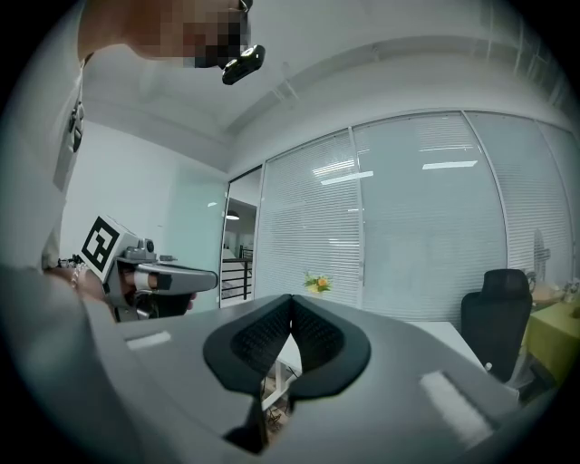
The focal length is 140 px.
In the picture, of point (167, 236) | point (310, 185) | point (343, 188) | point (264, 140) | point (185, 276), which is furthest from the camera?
point (264, 140)

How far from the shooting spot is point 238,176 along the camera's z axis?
2.098 metres

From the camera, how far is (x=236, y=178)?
2145mm

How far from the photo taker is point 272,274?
1.335 metres

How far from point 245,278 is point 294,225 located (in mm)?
1977

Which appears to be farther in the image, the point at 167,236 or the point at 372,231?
the point at 167,236

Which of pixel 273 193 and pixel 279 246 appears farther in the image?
pixel 273 193

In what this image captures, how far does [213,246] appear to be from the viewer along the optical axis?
201.1 cm

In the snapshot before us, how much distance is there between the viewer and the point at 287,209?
4.468 feet

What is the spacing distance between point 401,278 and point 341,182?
0.848m

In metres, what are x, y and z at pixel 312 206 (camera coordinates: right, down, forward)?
(0.190, -0.200, 1.203)

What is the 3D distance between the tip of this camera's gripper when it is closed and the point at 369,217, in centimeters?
99.0

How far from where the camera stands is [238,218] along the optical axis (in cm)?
280.7

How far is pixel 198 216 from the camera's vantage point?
1845 mm

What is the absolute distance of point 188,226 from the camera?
171.5 cm

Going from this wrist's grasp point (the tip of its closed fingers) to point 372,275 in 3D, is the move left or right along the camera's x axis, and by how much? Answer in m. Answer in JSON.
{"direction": "right", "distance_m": 0.567}

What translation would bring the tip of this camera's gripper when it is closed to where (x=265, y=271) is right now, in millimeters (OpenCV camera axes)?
(-266, 400, 1288)

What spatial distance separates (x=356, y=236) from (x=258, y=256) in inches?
40.61

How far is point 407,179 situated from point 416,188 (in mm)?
92

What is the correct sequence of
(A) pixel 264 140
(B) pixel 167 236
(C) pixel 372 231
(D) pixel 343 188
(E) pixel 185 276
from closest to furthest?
(E) pixel 185 276 → (C) pixel 372 231 → (D) pixel 343 188 → (B) pixel 167 236 → (A) pixel 264 140

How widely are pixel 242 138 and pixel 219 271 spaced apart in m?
2.474

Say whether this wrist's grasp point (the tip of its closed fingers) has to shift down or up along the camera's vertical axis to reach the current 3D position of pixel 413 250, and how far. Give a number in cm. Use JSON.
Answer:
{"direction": "down", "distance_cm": 8.8}

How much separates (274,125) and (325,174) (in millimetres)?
1353

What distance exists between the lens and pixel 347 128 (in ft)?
3.579

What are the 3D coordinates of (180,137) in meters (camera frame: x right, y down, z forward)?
(-1.784, -1.481, 1.610)

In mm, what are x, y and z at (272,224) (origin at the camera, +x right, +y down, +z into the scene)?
(-199, -46, 1453)

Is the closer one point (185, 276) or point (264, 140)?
point (185, 276)
